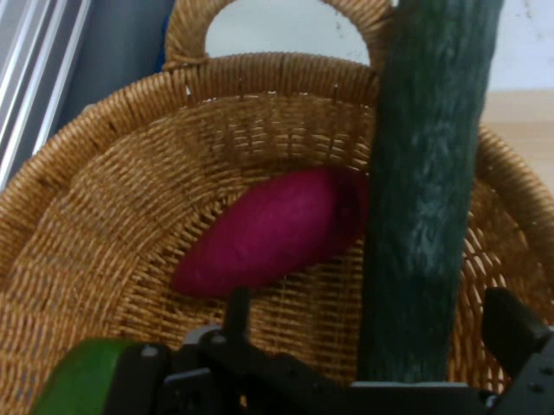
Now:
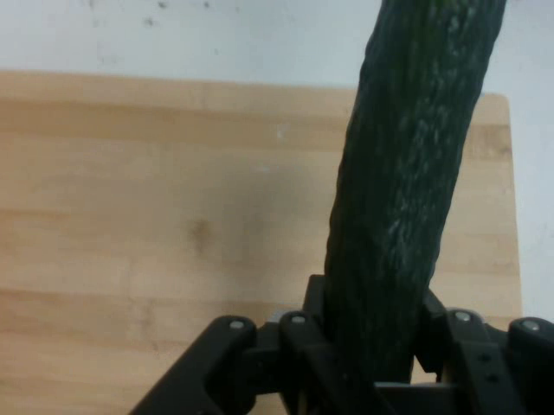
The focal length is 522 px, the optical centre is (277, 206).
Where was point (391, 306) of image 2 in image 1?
moved
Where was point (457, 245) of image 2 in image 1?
out of view
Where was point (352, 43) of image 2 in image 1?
out of view
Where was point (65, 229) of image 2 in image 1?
out of view
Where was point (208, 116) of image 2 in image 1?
out of view
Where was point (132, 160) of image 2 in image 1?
out of view
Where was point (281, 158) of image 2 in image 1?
out of view
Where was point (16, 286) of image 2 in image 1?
out of view
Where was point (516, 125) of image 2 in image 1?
out of view
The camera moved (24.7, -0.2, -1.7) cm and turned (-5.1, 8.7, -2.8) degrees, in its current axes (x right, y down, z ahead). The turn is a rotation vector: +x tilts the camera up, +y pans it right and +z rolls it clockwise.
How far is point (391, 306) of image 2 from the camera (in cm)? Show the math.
In image 1: it moved, so can't triangulate
Estimated depth ≈ 14.4 cm
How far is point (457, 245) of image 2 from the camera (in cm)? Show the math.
In image 1: out of view, so can't triangulate
Estimated depth ≈ 29.9 cm
